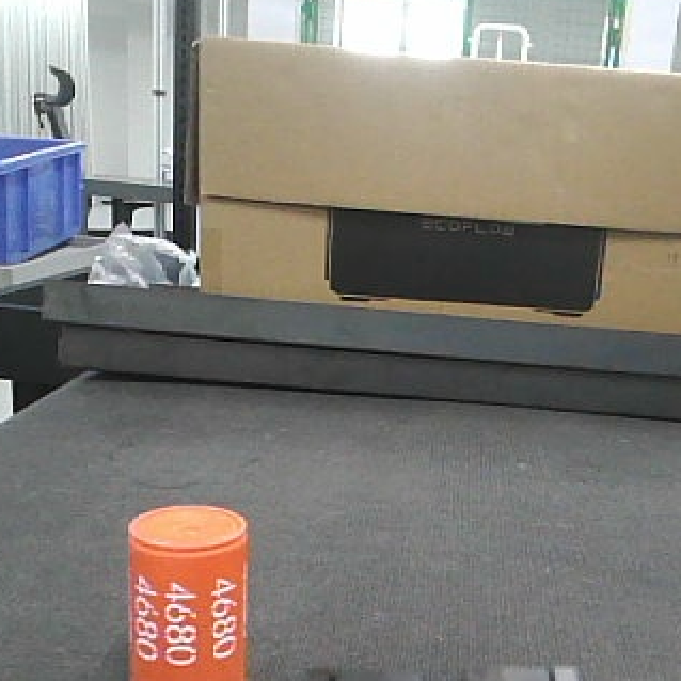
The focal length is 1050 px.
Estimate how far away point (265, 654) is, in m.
0.475
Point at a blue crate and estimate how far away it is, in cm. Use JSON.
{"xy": [3, 203], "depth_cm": 148.9}
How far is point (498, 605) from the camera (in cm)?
54.1
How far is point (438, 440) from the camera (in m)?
0.813
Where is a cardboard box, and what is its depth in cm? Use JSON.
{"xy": [468, 176], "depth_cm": 88.6}
